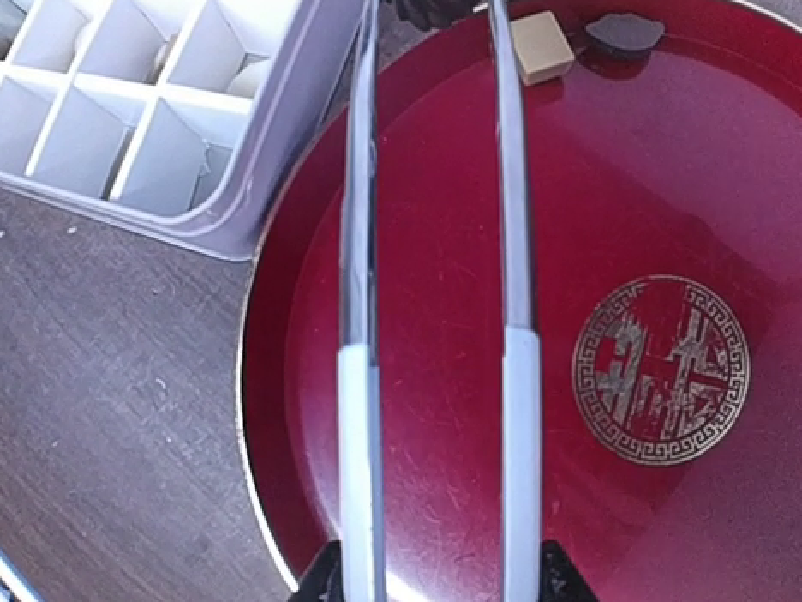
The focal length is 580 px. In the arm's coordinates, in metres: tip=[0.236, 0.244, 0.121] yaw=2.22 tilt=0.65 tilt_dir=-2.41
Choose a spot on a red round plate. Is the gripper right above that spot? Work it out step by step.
Red round plate: at (754, 283)
Where the gripper would land: (463, 479)
Offset right in the image ≈ 0.115 m
Offset up in the image ≈ 0.066 m
Image right, in the arm's axes = (cos(yaw), sin(yaw)) = (cos(2.22), sin(2.22)) = (-0.605, 0.797)
Image up, in the arm's axes = (-sin(yaw), cos(yaw)) = (-0.797, -0.605)
Move = offset right * image right + offset up * image up = 0.115 * (-0.605, 0.797) + 0.066 * (-0.797, -0.605) = (-0.122, 0.052) m
Target = tip + move = (0.236, 0.244) + (-0.122, 0.052) = (0.114, 0.296) m
Distance to move = sqrt((-0.122)^2 + 0.052^2) = 0.133 m
Lined up (within 0.02 m)? 0.133 >= 0.02, so no
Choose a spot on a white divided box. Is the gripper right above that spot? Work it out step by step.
White divided box: at (148, 54)
Where the gripper would land: (463, 479)
Offset right in the image ≈ -0.134 m
Offset up in the image ≈ 0.174 m
Image right, in the arm's axes = (cos(yaw), sin(yaw)) = (cos(2.22), sin(2.22)) = (-0.605, 0.797)
Image up, in the arm's axes = (-sin(yaw), cos(yaw)) = (-0.797, -0.605)
Move = offset right * image right + offset up * image up = -0.134 * (-0.605, 0.797) + 0.174 * (-0.797, -0.605) = (-0.058, -0.212) m
Target = tip + move = (0.236, 0.244) + (-0.058, -0.212) = (0.178, 0.032) m
Distance to move = sqrt((-0.058)^2 + (-0.212)^2) = 0.220 m
Lined up (within 0.02 m)? 0.220 >= 0.02, so no
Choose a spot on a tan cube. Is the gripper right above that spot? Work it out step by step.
Tan cube: at (545, 57)
Where the gripper would land: (463, 479)
Offset right in the image ≈ 0.036 m
Offset up in the image ≈ 0.152 m
Image right, in the arm's axes = (cos(yaw), sin(yaw)) = (cos(2.22), sin(2.22)) = (-0.605, 0.797)
Image up, in the arm's axes = (-sin(yaw), cos(yaw)) = (-0.797, -0.605)
Move = offset right * image right + offset up * image up = 0.036 * (-0.605, 0.797) + 0.152 * (-0.797, -0.605) = (-0.143, -0.063) m
Target = tip + move = (0.236, 0.244) + (-0.143, -0.063) = (0.093, 0.181) m
Distance to move = sqrt((-0.143)^2 + (-0.063)^2) = 0.156 m
Lined up (within 0.02 m)? 0.156 >= 0.02, so no
